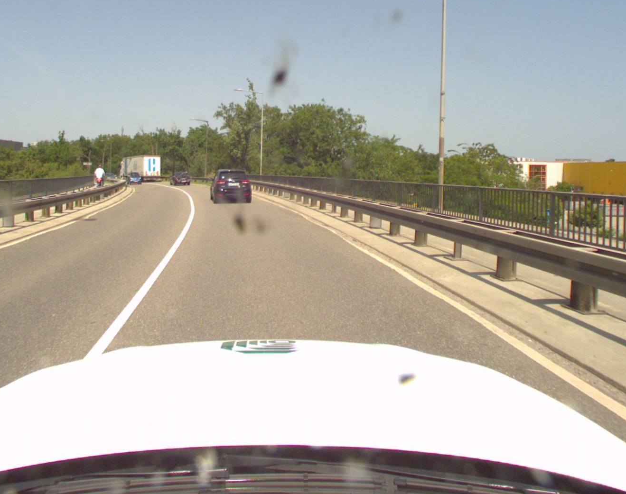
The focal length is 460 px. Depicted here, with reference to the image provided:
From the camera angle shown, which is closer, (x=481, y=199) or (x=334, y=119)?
(x=481, y=199)

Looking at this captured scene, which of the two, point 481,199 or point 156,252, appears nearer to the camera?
point 156,252

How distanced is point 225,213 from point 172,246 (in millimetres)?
7283

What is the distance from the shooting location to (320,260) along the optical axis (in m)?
7.91

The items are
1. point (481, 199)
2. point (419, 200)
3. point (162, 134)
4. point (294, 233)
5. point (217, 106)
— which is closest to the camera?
point (294, 233)

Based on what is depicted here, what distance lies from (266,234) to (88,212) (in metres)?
8.96

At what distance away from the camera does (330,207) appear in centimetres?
1718

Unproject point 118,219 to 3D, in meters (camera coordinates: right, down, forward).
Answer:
(-6.39, -0.85, 14.50)

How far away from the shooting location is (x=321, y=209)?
54.0ft

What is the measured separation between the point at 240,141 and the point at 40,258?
1686 inches

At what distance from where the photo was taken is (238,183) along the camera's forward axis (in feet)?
66.3

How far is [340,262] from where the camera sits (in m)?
7.71

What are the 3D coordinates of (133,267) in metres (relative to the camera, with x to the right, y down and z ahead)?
(-2.85, 0.33, 7.15)

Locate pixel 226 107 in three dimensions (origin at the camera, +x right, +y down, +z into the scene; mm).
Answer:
(-10442, -16563, 53104)

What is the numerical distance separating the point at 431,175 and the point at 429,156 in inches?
195

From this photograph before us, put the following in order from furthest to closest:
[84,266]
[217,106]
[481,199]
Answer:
[217,106], [481,199], [84,266]

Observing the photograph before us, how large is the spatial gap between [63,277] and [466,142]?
53.0 m

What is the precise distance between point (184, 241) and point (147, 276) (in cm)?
329

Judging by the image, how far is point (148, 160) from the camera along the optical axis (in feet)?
208

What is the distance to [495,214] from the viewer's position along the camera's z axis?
1149 cm

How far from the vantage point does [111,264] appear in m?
7.41

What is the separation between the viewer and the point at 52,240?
33.1 ft

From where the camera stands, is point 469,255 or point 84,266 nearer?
point 84,266
